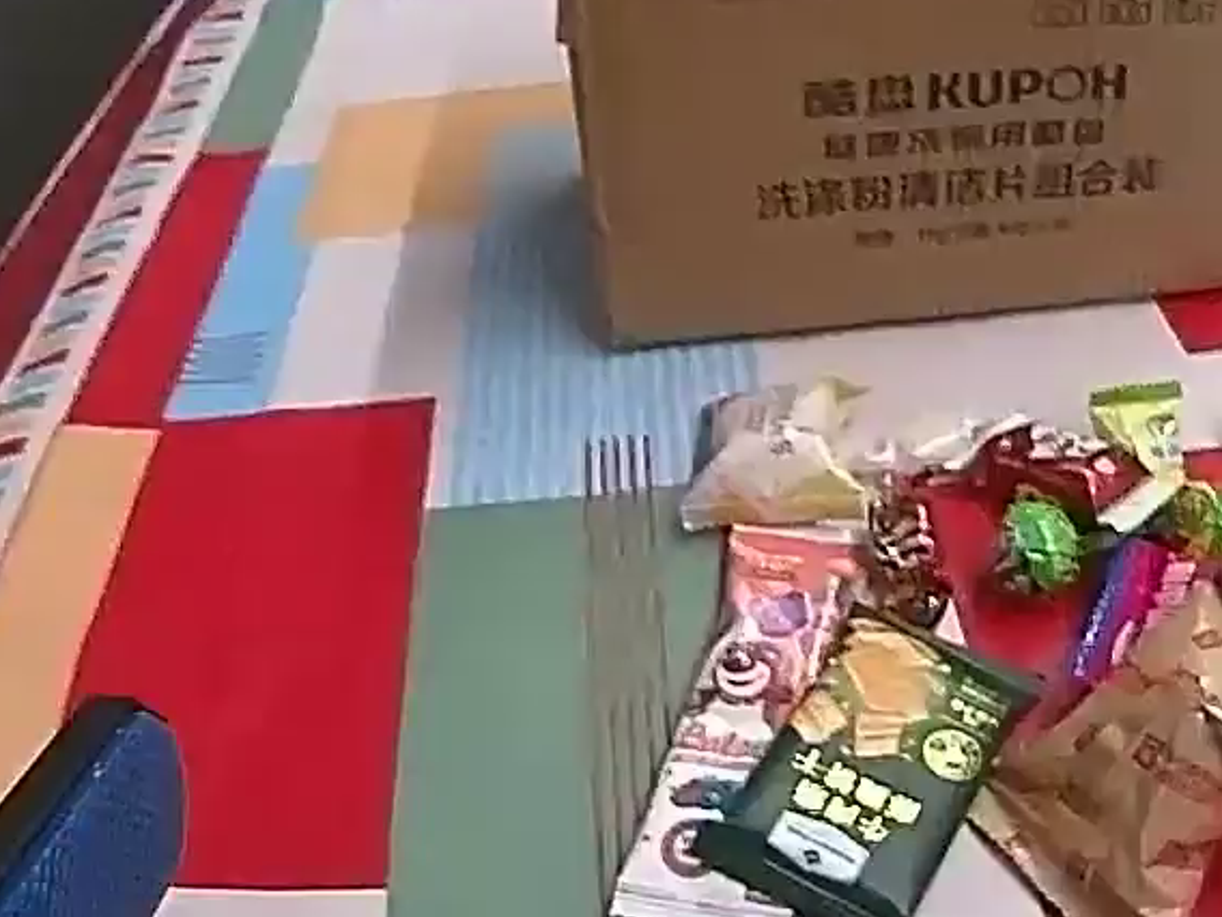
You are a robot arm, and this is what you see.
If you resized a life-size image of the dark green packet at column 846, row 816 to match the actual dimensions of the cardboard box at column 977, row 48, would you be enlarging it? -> yes
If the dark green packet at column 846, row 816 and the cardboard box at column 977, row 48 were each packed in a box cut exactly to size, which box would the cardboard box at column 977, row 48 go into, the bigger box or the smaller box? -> the bigger box
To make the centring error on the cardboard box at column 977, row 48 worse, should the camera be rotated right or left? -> left
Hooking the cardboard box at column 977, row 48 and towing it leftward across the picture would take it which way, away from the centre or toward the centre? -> toward the centre
